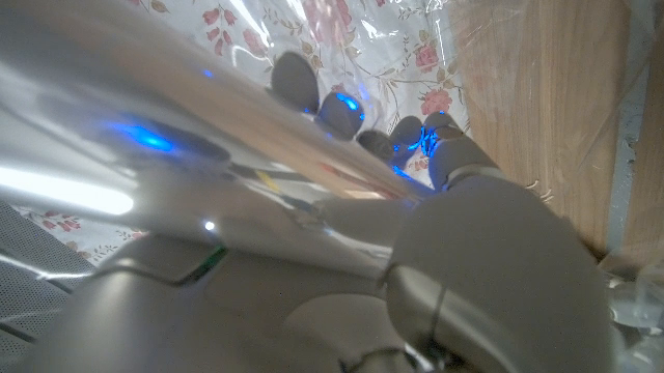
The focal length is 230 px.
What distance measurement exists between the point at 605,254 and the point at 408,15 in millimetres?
506

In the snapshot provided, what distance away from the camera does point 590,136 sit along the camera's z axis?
308 mm

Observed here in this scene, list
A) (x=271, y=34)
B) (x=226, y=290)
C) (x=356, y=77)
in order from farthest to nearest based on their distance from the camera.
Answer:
(x=356, y=77) > (x=271, y=34) > (x=226, y=290)

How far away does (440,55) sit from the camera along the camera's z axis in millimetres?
463

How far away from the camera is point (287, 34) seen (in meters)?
0.405

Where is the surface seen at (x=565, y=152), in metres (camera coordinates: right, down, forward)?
(0.350, -0.059, 0.351)

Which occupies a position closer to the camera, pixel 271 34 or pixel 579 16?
pixel 579 16

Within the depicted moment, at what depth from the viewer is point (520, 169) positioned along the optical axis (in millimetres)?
454

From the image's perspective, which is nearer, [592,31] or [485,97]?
[592,31]

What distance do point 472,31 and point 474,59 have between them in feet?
0.144

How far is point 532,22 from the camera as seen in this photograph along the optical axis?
0.993 ft

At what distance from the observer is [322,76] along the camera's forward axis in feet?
1.458

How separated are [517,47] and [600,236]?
0.310 meters

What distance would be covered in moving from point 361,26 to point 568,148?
1.243ft

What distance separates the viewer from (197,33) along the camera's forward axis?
1.227 ft

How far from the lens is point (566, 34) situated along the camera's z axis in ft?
0.906

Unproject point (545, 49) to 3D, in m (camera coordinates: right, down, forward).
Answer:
(0.277, -0.179, 0.306)

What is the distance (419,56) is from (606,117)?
29.3 cm

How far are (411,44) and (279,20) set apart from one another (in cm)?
24.7

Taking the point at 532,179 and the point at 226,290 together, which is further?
the point at 532,179

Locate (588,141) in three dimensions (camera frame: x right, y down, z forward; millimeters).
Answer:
(344, -67, 314)

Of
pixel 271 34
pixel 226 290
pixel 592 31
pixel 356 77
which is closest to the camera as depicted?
pixel 226 290

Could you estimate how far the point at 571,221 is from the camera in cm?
40.6
